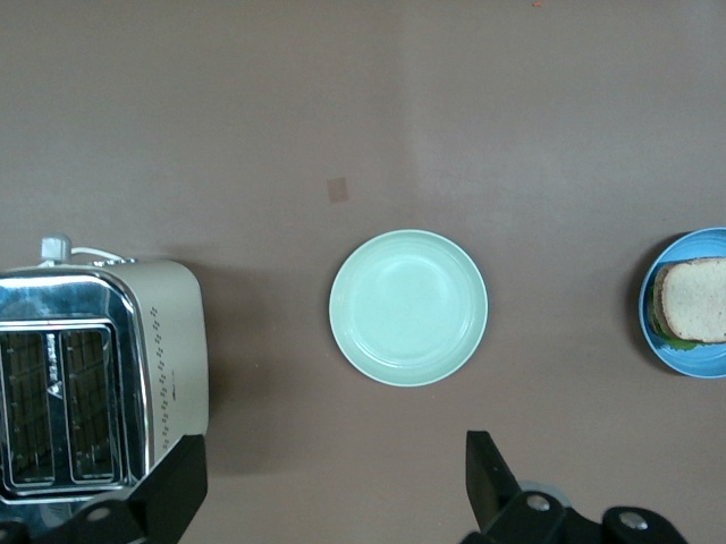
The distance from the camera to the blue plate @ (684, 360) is 58.0 cm.
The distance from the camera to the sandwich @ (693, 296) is 54.9 cm.
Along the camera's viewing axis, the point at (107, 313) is 38.1 cm out.
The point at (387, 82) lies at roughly 55.1 cm from the camera.
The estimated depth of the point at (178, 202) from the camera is 55.4 cm.
